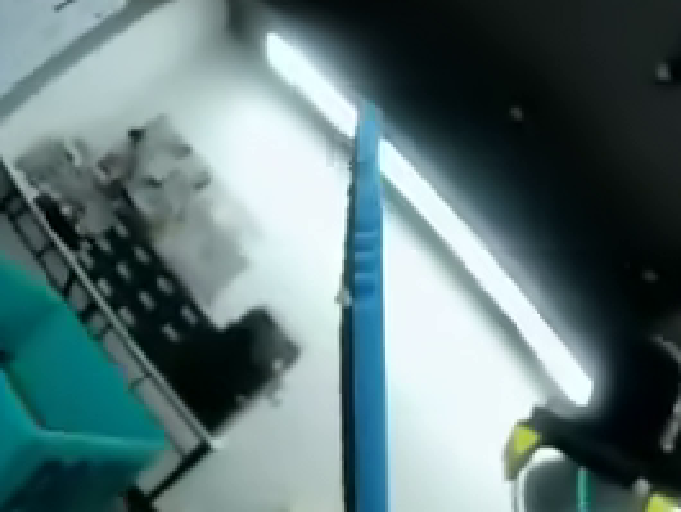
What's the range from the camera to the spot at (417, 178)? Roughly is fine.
Its depth is about 3.1 m.
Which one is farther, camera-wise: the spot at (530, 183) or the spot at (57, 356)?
The spot at (530, 183), by depth.
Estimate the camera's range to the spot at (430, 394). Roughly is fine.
Close to 3.1 m.
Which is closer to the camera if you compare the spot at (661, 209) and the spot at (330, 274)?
The spot at (661, 209) is nearer.
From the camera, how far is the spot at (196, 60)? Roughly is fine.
It's roughly 3.7 m from the lens.
